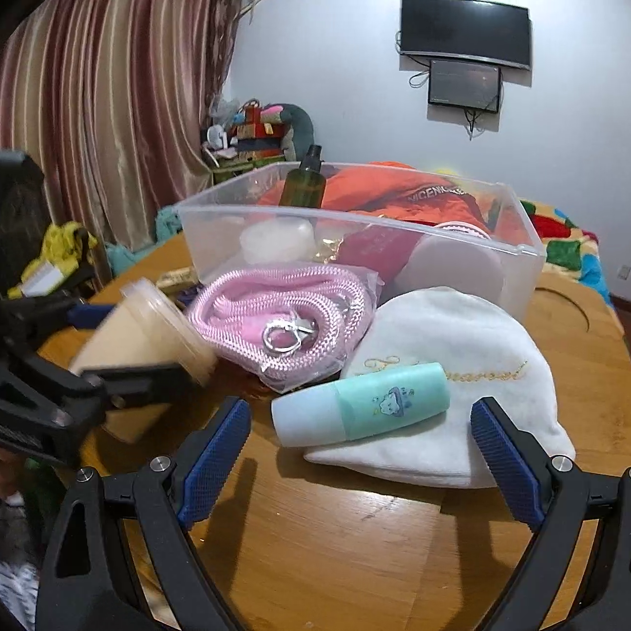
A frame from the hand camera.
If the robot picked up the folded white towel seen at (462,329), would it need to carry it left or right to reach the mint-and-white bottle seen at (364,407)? left
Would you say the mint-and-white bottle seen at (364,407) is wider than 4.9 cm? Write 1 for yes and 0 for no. 0
